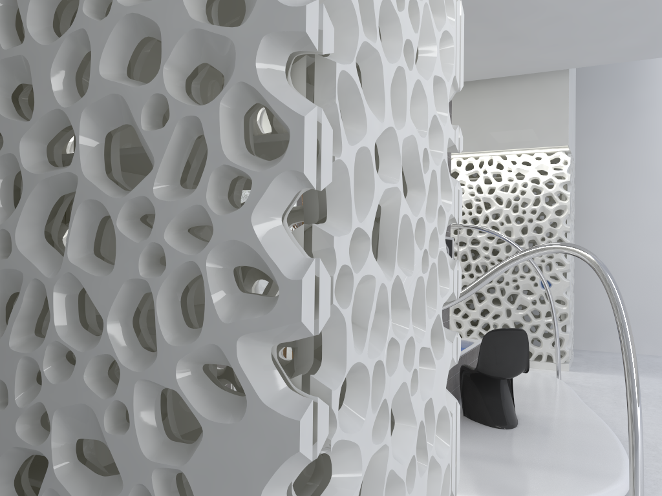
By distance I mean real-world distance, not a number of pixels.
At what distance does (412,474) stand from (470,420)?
358 centimetres

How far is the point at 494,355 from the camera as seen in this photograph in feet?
15.6

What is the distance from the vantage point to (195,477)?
1146mm

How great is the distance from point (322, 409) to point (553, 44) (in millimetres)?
6489

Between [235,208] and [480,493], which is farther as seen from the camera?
[480,493]

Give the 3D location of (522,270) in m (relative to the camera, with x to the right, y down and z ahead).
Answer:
(2.79, 0.33, 8.36)

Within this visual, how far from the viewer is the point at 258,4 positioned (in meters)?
1.10

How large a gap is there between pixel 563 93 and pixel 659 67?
3.10 m

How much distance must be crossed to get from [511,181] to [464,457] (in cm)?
588

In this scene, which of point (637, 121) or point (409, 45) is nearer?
point (409, 45)

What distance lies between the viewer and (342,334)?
1226mm

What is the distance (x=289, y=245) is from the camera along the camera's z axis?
43.7 inches

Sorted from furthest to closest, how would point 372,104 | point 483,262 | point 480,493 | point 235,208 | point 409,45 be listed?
point 483,262, point 480,493, point 409,45, point 372,104, point 235,208

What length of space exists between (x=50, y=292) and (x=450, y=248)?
4.07 m

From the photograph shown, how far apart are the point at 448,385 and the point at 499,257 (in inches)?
148

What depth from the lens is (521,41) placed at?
21.0 feet

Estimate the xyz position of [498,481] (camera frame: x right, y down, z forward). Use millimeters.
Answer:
(1062, 1480, 3631)

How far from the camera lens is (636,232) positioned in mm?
9678

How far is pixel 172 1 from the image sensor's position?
3.93ft

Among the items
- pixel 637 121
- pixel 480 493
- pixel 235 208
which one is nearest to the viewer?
pixel 235 208

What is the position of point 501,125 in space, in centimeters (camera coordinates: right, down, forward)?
(242, -173, 811)

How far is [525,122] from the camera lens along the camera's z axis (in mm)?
7977

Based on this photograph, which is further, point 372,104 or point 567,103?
point 567,103
